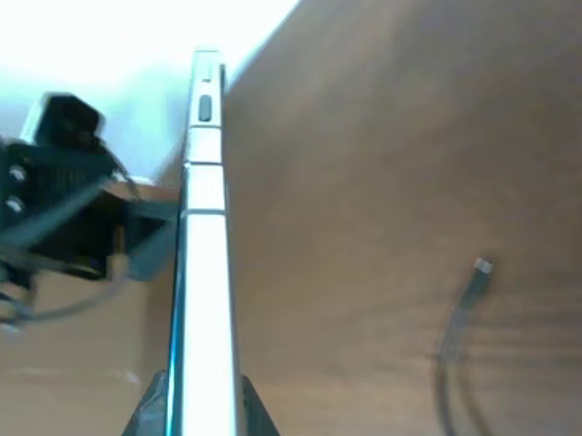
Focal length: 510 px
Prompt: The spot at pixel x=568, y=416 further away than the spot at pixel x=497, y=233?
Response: no

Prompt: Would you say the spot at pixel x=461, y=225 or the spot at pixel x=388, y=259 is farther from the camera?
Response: the spot at pixel x=388, y=259

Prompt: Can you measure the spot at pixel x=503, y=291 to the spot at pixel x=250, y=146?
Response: 415 mm

